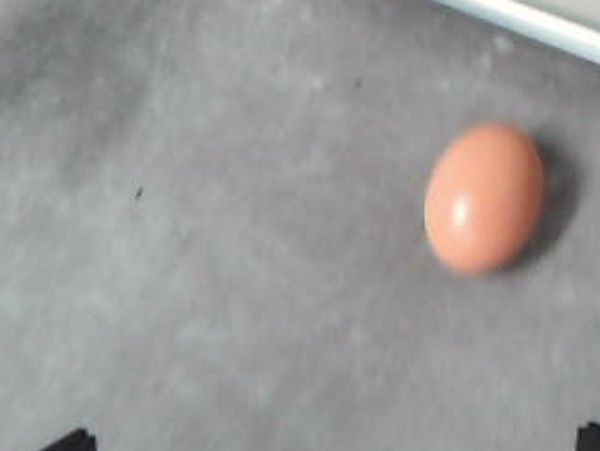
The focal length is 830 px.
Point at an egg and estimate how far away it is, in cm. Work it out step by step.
Pixel: (482, 200)
Endpoints: (484, 124), (484, 272)
Span in the image = 272 − 124 = 148 px
Actual span ≈ 5.8 cm
Distance = focal length × actual span / span in the image = 830 × 5.8 / 148 = 32.5 cm
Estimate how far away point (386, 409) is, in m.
0.33
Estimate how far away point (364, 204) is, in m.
0.36
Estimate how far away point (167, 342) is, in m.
0.37
